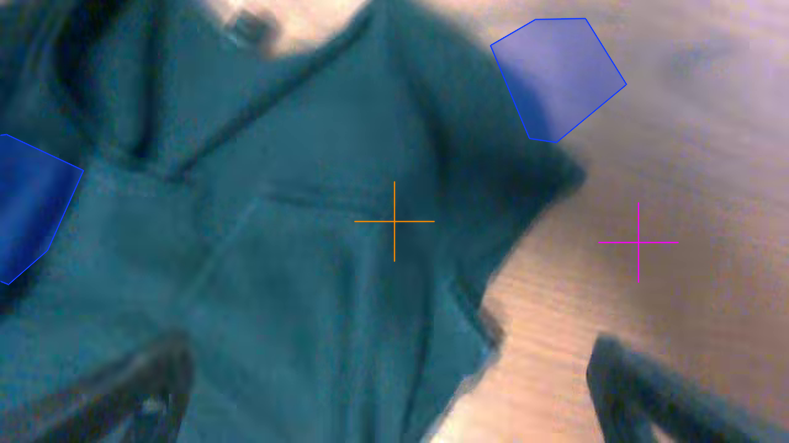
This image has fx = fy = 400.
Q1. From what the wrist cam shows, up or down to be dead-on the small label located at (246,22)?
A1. up

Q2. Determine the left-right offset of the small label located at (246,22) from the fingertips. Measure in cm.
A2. 9.3 centimeters left

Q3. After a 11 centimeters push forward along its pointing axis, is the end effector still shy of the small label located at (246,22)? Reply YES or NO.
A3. YES

